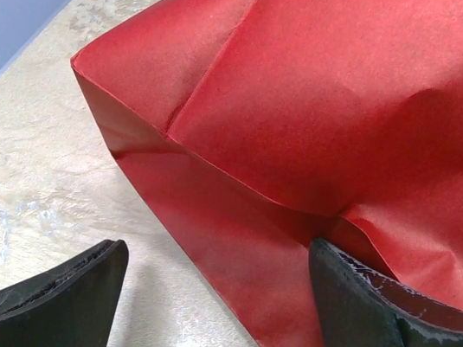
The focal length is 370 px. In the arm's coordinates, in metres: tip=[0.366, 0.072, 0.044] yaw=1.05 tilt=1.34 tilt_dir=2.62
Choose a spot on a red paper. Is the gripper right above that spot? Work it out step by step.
Red paper: pixel (357, 110)
Spot straight below the gripper: (216, 245)
Error right in the image ≈ 0.043 m
Error up in the image ≈ 0.021 m
Image right, in the arm's axes = (cos(yaw), sin(yaw)) = (cos(1.05), sin(1.05)) = (0.498, 0.867)
Image up, in the arm's axes = (-sin(yaw), cos(yaw)) = (-0.867, 0.498)
Move = error right × image right + error up × image up = 0.043 × (0.498, 0.867) + 0.021 × (-0.867, 0.498) = (0.003, 0.048) m
Goal = tip + move = (0.366, 0.072) + (0.003, 0.048) = (0.369, 0.120) m
Distance to move = √(0.003² + 0.048²) = 0.048 m
Lined up (within 0.02 m)? 0.048 ≥ 0.02, so no
